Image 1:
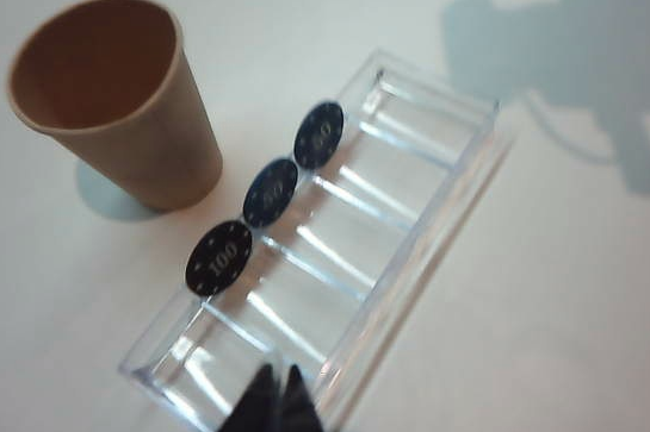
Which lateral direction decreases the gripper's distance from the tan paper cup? left
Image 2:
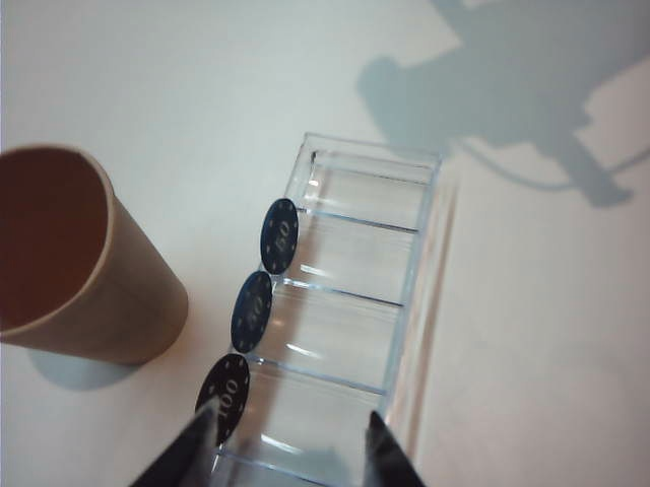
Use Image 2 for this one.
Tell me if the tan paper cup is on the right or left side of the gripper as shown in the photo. left
